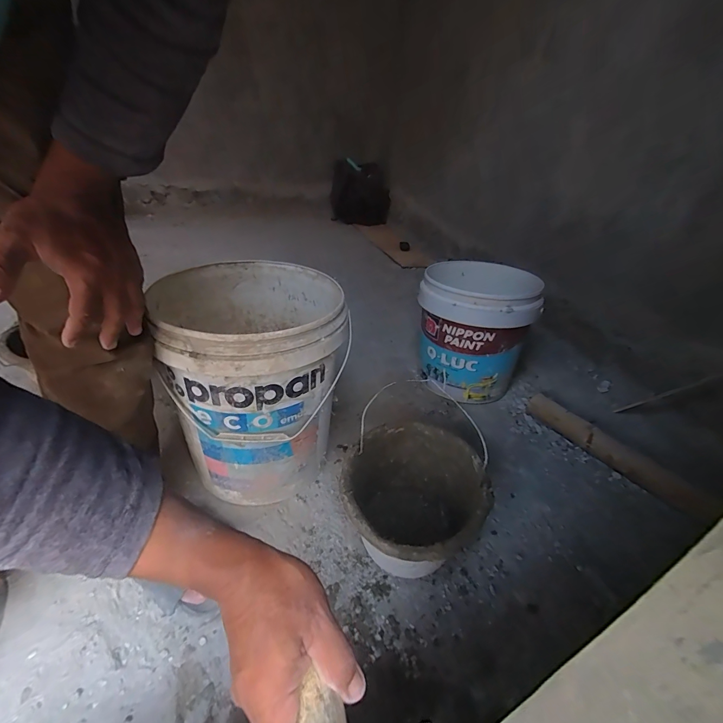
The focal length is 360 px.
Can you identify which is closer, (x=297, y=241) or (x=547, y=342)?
(x=547, y=342)

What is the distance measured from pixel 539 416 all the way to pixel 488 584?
0.446 m

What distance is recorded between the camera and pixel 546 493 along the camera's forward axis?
712mm

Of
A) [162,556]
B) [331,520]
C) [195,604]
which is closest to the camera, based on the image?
[162,556]

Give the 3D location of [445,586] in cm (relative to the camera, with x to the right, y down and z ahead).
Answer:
(13.2, 35.2, 56.1)

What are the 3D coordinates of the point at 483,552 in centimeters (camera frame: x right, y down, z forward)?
(20.9, 32.8, 61.7)

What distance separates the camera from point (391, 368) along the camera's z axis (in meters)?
1.046

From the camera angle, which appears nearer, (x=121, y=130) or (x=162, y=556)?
(x=162, y=556)

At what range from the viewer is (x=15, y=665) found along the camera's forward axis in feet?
1.524

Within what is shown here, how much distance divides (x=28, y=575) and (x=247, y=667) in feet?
1.836

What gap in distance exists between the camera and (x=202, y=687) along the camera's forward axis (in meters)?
0.451

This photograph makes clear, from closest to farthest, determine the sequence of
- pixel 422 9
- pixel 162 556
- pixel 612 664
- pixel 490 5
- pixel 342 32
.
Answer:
1. pixel 612 664
2. pixel 162 556
3. pixel 490 5
4. pixel 422 9
5. pixel 342 32

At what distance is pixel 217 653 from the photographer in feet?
1.569

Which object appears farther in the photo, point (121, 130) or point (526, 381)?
point (526, 381)

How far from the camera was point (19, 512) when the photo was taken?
199 mm

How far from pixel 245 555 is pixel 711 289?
0.956 m

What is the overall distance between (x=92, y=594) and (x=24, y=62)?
65.4 cm

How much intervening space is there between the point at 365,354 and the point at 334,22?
2146mm

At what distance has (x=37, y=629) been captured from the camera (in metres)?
0.499

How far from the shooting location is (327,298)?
684mm

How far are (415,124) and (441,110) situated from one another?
0.278 m

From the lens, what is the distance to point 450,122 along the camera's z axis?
1.660 metres

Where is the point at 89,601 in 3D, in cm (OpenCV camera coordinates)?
(-39.6, 35.0, 52.3)
